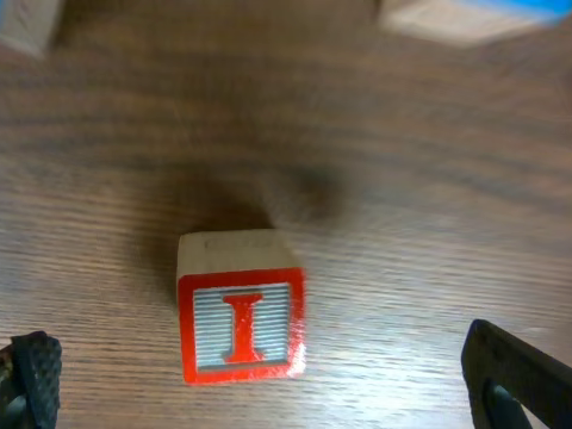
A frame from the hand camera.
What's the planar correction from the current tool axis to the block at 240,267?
Left by 0.1cm, up by 2.1cm

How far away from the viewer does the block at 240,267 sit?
9.1cm

